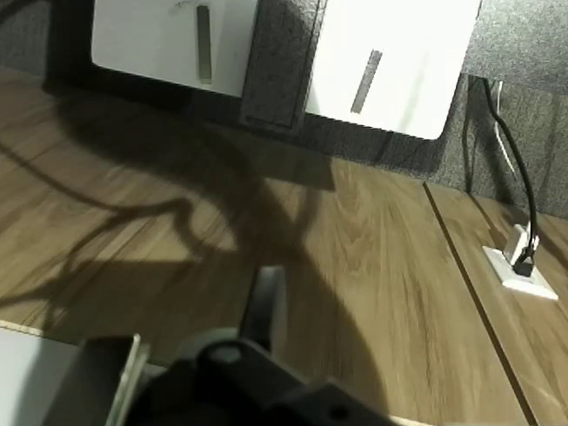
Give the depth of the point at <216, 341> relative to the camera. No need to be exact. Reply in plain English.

From the viewpoint of this photo, the point at <216, 341> is 0.12 m away.

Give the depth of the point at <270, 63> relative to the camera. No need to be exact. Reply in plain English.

From the viewpoint of this photo, the point at <270, 63> is 0.49 m away.

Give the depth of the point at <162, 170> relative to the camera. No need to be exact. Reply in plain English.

From the viewpoint of this photo, the point at <162, 170> is 0.96 m away.

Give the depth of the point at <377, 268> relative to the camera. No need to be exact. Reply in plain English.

From the viewpoint of this photo, the point at <377, 268> is 0.80 m away.

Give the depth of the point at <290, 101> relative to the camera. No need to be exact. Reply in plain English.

From the viewpoint of this photo, the point at <290, 101> is 0.50 m away.

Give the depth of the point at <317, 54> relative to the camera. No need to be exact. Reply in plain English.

From the viewpoint of this photo, the point at <317, 54> is 0.51 m away.

